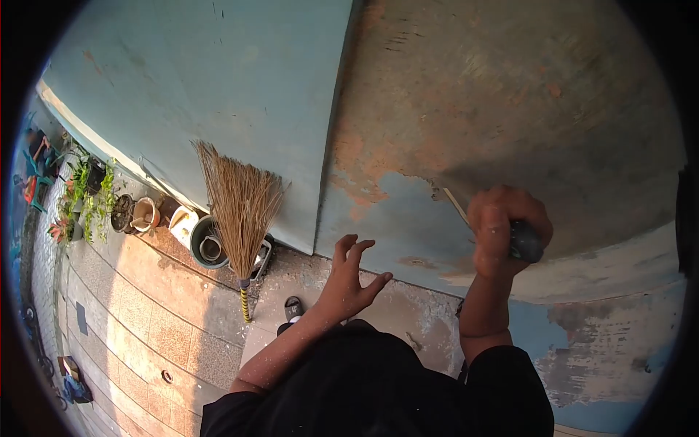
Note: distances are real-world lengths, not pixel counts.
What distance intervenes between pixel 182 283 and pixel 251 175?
4.352 ft

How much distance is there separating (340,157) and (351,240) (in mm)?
161

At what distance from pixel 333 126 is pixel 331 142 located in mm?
36

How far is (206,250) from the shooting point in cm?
119.6

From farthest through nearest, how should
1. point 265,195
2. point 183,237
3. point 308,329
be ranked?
point 183,237 > point 265,195 > point 308,329

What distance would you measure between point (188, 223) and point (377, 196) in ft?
4.933

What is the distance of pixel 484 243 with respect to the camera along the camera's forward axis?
0.453 ft

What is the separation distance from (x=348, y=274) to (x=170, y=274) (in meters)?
1.571

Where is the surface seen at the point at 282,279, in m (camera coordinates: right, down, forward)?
(-0.450, 0.376, 1.372)

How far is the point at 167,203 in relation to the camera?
1.323 meters

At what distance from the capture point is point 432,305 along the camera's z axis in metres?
1.545

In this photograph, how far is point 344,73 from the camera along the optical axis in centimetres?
19.8

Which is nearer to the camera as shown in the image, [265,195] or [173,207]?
[265,195]

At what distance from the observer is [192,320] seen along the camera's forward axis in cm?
116.2

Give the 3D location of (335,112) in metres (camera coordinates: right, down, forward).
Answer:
(-0.020, -0.136, 0.258)

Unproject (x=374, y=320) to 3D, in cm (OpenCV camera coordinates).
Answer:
(16.0, 67.9, 143.4)

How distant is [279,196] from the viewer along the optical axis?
0.488 m

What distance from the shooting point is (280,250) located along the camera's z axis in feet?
4.663

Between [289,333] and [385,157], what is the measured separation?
1.074 ft

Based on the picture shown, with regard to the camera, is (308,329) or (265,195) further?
(265,195)

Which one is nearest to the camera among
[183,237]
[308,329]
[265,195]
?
[308,329]

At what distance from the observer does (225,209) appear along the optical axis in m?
0.582
